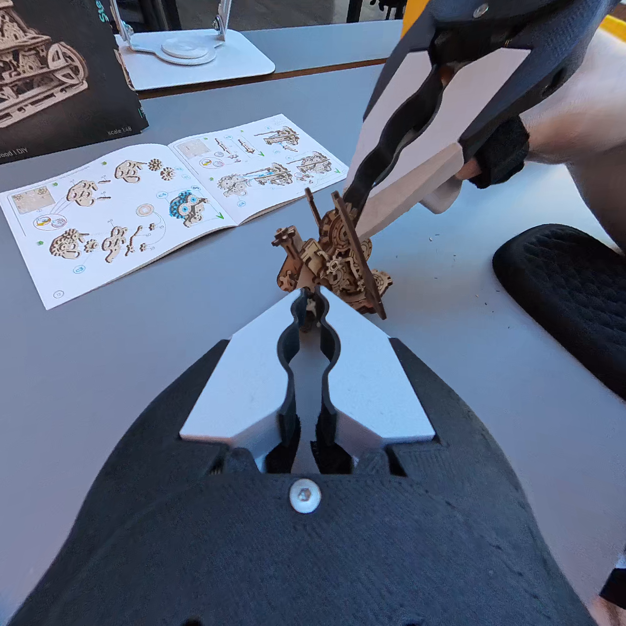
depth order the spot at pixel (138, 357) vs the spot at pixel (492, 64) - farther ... The spot at pixel (138, 357).
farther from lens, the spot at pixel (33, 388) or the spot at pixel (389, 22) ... The spot at pixel (389, 22).
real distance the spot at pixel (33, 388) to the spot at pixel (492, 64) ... 29.7 centimeters.
